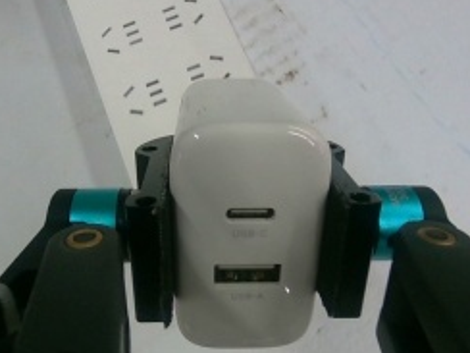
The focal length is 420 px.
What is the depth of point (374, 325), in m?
0.233
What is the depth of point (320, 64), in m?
0.269
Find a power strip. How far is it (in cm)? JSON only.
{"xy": [151, 37], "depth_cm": 24.6}
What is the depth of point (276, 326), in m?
0.101
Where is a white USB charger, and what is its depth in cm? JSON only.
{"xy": [249, 218], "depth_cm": 9.0}
